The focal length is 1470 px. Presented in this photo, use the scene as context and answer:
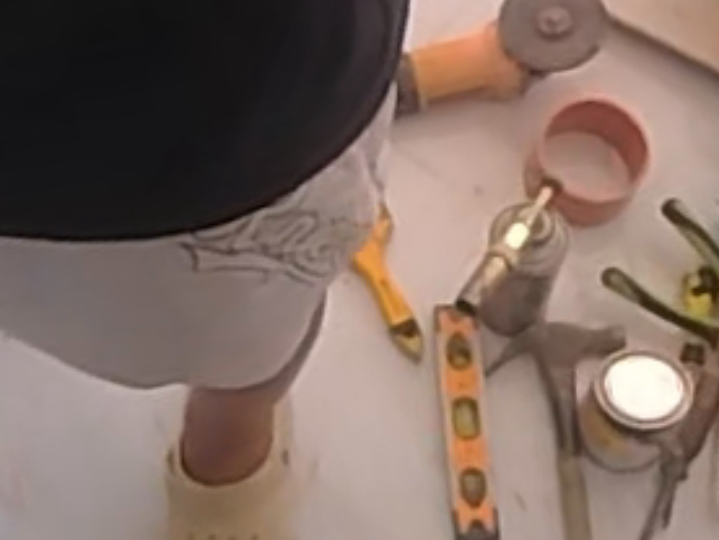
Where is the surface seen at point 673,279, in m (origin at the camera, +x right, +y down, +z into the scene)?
(0.295, 0.008, 1.394)

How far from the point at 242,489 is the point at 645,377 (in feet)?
1.133

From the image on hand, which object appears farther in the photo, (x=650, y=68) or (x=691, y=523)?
(x=650, y=68)

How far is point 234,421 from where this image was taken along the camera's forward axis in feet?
4.055

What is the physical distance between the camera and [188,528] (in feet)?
4.023

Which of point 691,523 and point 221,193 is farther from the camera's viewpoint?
point 691,523

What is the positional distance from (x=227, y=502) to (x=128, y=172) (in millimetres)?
780

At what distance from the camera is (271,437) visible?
4.074 ft

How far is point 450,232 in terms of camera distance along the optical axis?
4.540ft

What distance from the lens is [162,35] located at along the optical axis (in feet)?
1.574

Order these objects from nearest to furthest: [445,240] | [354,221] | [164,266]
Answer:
1. [164,266]
2. [354,221]
3. [445,240]

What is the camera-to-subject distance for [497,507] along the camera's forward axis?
4.228 ft

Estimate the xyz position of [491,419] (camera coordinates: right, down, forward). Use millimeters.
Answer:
(117, 132, 1314)

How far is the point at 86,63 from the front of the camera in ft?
1.574

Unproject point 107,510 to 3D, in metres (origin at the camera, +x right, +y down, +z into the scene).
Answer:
(-0.224, 0.214, 1.312)

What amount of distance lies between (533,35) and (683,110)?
0.612ft

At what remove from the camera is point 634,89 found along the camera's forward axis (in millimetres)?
1465

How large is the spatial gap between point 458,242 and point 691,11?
0.337 meters

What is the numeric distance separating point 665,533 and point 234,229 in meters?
0.860

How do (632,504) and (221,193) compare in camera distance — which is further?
(632,504)

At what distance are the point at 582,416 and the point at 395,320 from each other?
0.613ft

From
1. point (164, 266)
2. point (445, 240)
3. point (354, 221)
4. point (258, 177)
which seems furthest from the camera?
point (445, 240)

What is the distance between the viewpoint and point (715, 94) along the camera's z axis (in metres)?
1.447
